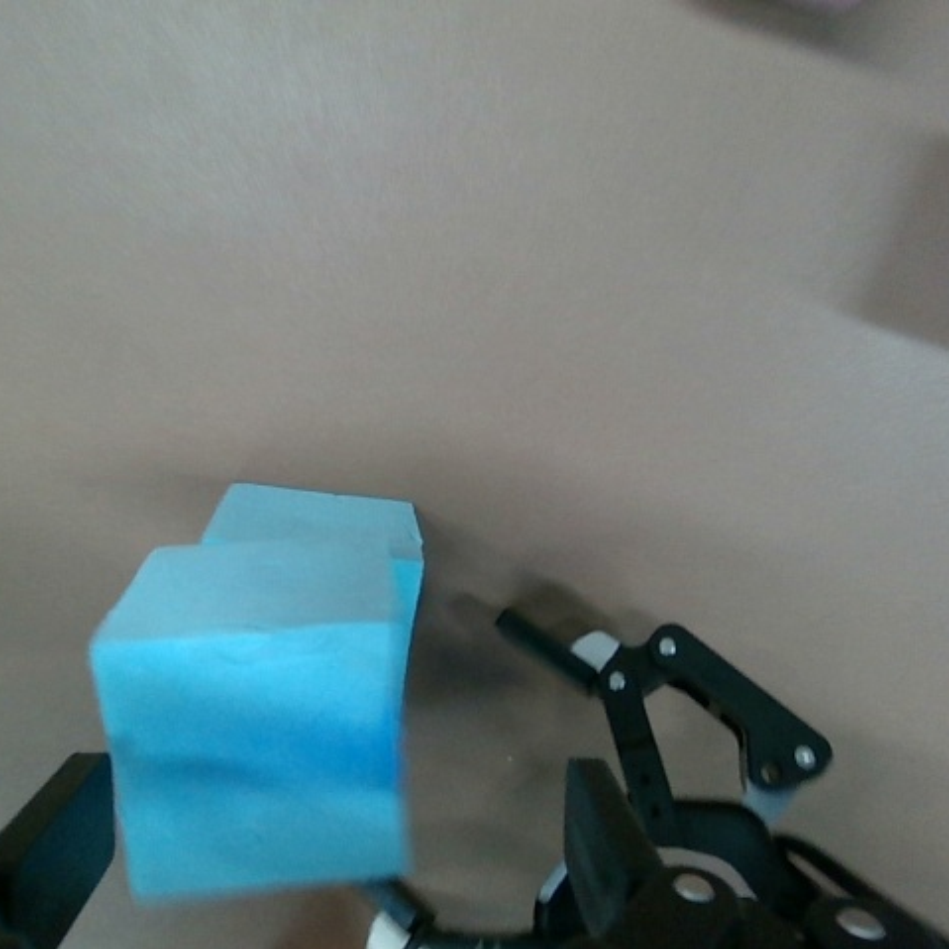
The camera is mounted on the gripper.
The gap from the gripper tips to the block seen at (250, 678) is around 1.2 in.
